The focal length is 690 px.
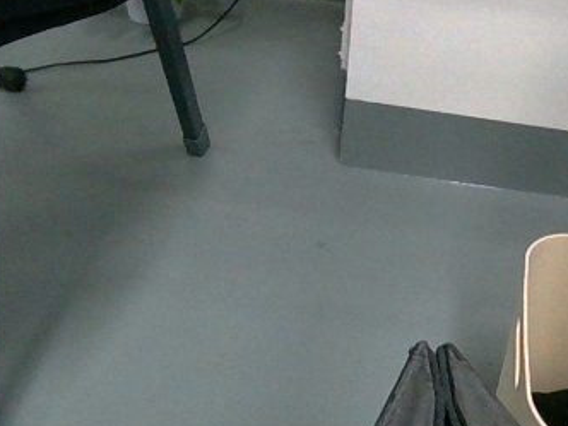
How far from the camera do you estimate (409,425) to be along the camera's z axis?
0.077 meters

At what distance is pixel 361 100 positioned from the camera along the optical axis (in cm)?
107.2

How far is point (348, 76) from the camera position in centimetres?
105.2

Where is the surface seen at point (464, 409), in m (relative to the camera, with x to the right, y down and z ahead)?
(0.022, 0.024, 0.079)

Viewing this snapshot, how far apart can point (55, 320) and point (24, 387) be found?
10.5 centimetres

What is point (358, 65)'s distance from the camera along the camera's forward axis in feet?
3.412

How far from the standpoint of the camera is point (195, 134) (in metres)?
1.141

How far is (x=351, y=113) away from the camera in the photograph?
1091mm

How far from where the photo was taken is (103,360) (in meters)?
0.791

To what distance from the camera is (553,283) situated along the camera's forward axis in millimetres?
623

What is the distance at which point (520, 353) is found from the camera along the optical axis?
0.507 metres

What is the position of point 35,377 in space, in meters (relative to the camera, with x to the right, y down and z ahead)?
(-0.269, 0.180, 0.769)

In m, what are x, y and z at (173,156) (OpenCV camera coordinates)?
(-0.184, -0.095, 1.188)
